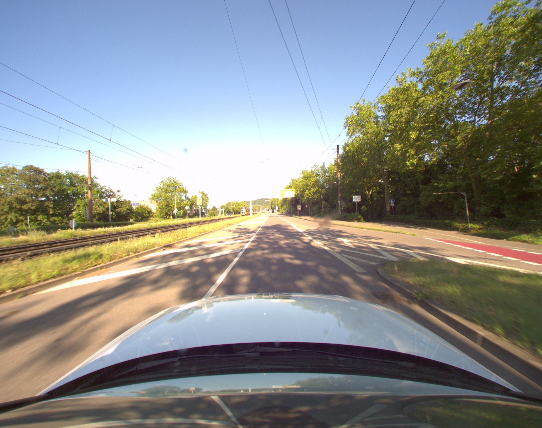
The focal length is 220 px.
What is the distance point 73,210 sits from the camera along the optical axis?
46.6 metres

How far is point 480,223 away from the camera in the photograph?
14.4 meters

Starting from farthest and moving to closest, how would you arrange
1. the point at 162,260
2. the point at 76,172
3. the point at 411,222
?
the point at 76,172
the point at 411,222
the point at 162,260

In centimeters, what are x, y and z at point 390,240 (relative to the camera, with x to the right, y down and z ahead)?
(630, 139, 1142)

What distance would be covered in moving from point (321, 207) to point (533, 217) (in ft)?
125

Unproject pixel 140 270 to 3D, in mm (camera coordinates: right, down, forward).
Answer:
(-3535, 1503, 5860)

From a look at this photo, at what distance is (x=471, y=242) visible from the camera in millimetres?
10966

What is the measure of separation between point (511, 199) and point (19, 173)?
65.2 meters

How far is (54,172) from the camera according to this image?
42.7 metres

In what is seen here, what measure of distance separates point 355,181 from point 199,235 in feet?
92.6

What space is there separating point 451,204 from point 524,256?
484 inches

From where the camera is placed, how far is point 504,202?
15.3 meters

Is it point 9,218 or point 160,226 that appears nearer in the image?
point 160,226

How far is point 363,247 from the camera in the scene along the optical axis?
9.19 m

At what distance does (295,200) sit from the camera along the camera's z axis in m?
71.7

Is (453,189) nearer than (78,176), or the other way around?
(453,189)

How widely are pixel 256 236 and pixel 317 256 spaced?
6.78 m

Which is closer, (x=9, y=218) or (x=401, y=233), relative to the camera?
(x=401, y=233)

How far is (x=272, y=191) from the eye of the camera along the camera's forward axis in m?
57.8

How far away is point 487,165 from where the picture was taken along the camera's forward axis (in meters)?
13.9

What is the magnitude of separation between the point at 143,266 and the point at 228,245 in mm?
3998

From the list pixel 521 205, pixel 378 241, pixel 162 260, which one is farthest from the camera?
pixel 521 205

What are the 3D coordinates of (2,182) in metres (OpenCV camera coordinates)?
(-44.87, -5.15, 36.13)
